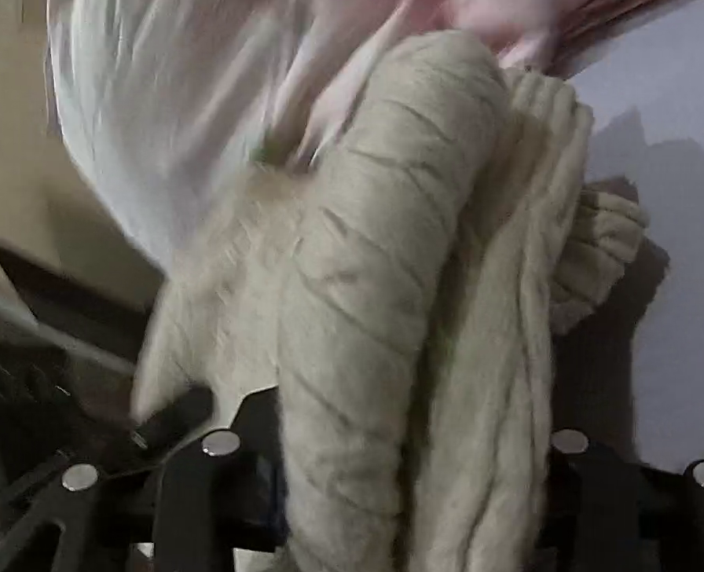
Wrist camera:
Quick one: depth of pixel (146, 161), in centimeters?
35.6 centimeters.
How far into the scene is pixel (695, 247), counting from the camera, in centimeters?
11.1 centimeters.
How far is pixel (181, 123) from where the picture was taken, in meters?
0.310 meters.
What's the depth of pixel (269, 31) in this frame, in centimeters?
24.1 centimeters.
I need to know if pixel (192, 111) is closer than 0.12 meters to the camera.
No.
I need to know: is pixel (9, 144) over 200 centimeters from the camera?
No.
